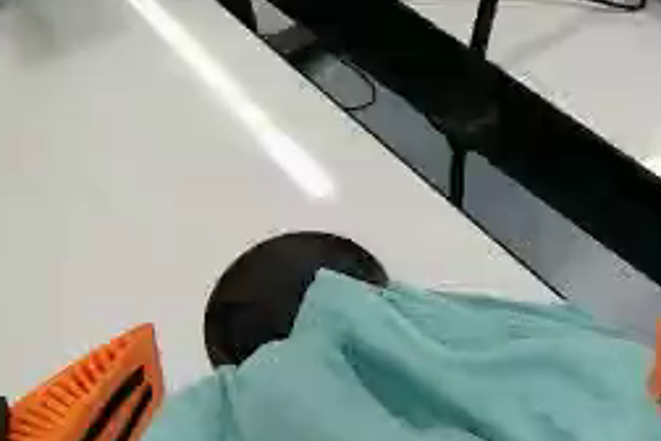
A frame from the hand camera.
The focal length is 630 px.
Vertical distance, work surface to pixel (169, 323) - 0 millimeters.
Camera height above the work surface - 273 millimeters.
